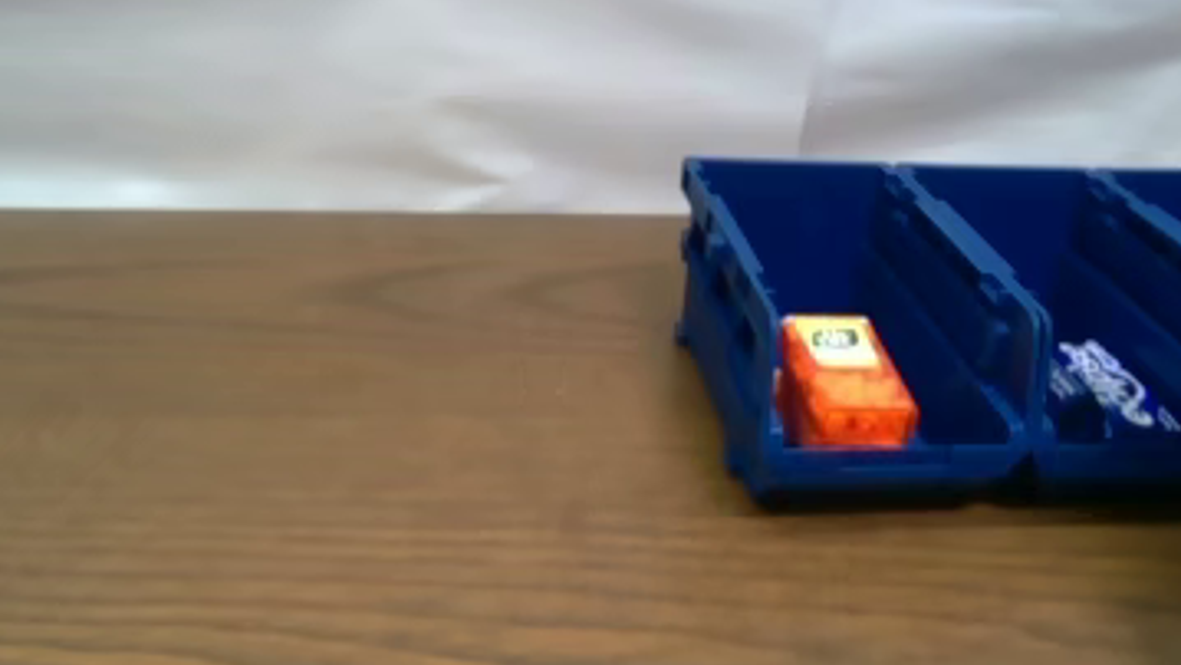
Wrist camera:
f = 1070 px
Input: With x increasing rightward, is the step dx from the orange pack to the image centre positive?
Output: no
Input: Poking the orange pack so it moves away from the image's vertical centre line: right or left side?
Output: left
